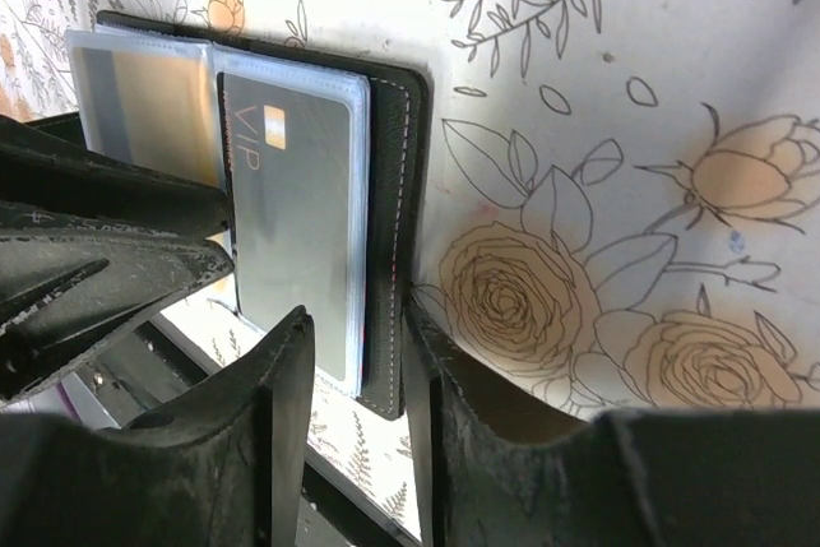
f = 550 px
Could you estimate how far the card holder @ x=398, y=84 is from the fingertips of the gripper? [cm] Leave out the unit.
6.1
